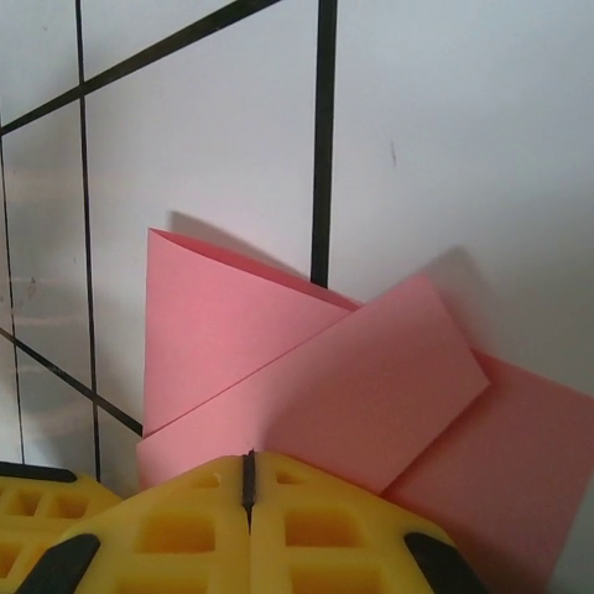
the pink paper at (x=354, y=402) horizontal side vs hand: right
